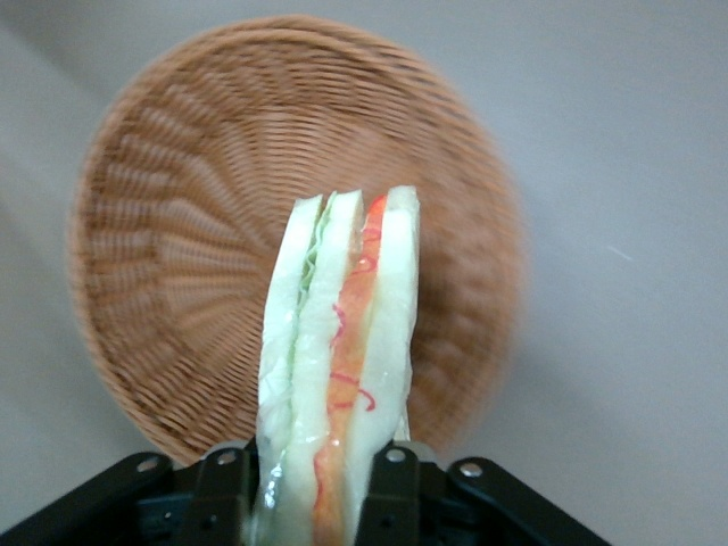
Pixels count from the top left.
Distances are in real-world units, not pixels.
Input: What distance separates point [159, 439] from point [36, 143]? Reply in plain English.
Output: Point [159, 439] and point [36, 143] are 258mm apart.
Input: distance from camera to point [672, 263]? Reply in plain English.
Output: Point [672, 263] lies at roughly 268mm from the camera.
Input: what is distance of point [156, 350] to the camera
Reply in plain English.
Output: From the look of it, point [156, 350] is 321mm from the camera.
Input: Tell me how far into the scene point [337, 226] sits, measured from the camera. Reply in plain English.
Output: The camera sees point [337, 226] at a depth of 169mm.
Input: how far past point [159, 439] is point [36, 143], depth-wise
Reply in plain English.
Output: Taking point [159, 439] as the reference, point [36, 143] is farther away by 56mm.
